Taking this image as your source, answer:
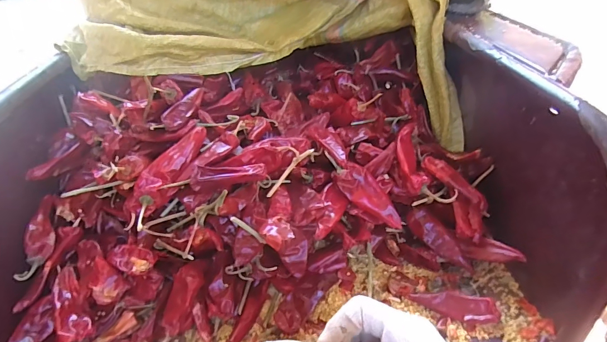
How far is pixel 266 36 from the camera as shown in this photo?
0.55 meters

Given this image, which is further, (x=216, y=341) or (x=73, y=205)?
(x=73, y=205)

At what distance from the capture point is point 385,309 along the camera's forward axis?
27.0 centimetres

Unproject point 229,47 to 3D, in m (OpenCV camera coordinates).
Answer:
(-0.097, -0.161, 0.496)

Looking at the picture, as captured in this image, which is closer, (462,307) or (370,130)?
(462,307)

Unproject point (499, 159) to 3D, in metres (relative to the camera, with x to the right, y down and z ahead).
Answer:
(0.225, -0.013, 0.439)

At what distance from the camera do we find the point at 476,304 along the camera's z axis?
0.38 meters

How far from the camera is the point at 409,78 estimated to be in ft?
1.91

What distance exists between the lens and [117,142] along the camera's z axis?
0.43 meters

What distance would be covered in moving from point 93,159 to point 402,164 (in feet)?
1.24

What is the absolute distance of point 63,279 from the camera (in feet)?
1.37

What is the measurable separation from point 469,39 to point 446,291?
11.11 inches

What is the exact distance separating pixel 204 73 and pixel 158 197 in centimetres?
19.2

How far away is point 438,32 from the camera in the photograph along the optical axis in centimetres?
48.4

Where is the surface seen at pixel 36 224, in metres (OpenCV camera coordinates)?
(-0.302, 0.060, 0.431)

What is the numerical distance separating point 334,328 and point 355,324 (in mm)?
15

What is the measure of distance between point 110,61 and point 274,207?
0.29 m

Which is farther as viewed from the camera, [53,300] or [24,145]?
[24,145]

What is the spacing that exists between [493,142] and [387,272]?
197 millimetres

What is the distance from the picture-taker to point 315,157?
1.544ft

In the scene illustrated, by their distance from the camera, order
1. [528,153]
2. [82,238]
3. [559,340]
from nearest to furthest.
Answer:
[559,340] → [528,153] → [82,238]

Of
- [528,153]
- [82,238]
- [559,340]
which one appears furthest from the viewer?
[82,238]

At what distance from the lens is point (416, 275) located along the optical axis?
1.463 ft
